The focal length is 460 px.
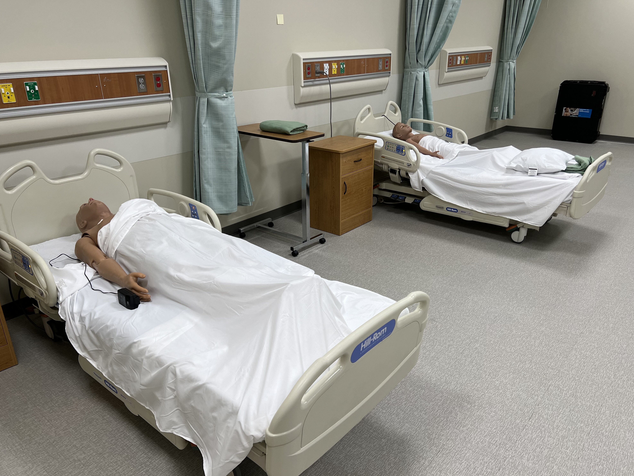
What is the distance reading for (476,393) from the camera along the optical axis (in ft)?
7.02

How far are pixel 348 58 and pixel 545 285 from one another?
265 centimetres

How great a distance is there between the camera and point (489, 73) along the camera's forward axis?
689cm

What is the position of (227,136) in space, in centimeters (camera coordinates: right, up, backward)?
(-63, 71, -321)

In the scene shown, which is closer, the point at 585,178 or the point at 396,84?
the point at 585,178

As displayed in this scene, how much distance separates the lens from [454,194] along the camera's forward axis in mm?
3881

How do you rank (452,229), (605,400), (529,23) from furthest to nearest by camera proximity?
1. (529,23)
2. (452,229)
3. (605,400)

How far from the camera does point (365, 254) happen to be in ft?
11.7

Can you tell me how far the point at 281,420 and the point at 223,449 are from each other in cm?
30

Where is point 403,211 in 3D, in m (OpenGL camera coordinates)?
(0.86, 0.26, -4.53)

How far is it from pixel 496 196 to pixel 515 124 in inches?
197

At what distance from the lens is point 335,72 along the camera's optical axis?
4197mm

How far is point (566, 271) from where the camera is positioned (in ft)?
10.8

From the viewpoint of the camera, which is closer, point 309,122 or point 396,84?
point 309,122

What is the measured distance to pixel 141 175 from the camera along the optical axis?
10.3 feet

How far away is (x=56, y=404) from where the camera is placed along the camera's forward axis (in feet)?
6.84

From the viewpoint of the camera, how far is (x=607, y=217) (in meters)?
4.22

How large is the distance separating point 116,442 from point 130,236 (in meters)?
0.93

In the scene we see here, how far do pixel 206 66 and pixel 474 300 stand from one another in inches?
92.2

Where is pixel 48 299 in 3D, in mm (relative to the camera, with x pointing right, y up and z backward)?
(-1244, -283, -2109)

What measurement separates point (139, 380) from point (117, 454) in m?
0.34

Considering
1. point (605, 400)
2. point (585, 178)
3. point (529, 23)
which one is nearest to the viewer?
point (605, 400)
